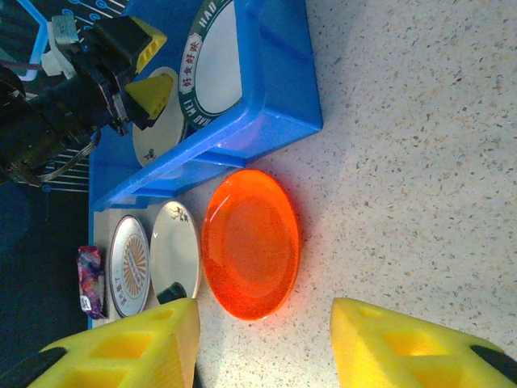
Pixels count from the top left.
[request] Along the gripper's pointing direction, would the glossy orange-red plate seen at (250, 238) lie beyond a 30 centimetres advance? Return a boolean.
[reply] false
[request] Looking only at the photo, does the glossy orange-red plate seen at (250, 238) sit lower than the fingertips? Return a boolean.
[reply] false
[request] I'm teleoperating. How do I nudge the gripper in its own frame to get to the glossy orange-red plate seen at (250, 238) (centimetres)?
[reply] 1.2 left; 11.6 down; 21.3 forward
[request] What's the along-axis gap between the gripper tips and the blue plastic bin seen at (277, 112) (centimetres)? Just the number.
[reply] 16.1
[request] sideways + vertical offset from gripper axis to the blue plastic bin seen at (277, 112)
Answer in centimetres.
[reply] 1.1 right; 2.6 up
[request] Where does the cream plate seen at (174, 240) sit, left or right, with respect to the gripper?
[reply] left
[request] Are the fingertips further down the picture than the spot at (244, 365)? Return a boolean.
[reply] false
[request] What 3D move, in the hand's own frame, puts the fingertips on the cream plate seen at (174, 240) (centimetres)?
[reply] 12.6 left; 18.7 down; 31.5 forward
